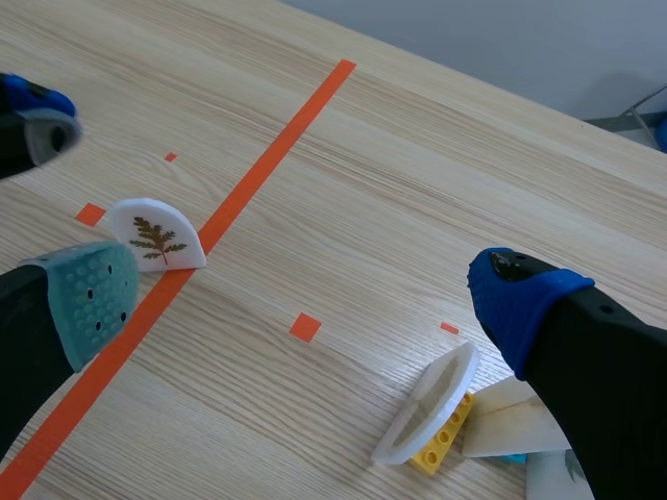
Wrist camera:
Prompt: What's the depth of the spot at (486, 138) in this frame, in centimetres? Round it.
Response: About 46 cm

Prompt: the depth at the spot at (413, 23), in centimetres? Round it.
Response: About 103 cm

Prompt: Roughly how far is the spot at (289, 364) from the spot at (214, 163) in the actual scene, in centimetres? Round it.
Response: About 21 cm

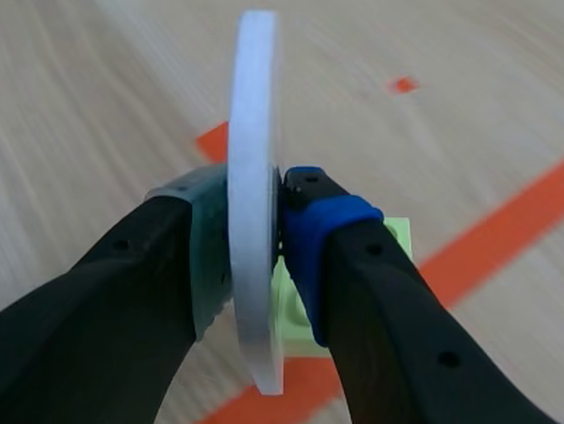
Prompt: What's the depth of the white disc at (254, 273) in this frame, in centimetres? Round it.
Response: About 10 cm

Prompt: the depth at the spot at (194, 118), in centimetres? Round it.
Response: About 25 cm

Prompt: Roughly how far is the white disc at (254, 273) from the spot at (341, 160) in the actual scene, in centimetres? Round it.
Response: About 14 cm

